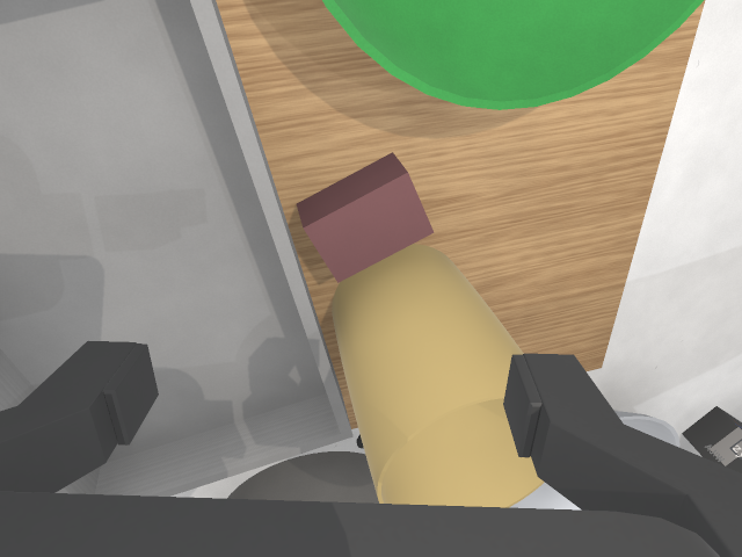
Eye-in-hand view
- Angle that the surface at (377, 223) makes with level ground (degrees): 0
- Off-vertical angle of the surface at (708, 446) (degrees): 0
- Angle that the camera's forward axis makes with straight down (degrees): 37
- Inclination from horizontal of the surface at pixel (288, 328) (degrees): 0
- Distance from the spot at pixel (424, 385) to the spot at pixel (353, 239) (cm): 7.4
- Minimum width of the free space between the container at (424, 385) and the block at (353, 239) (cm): 0.9
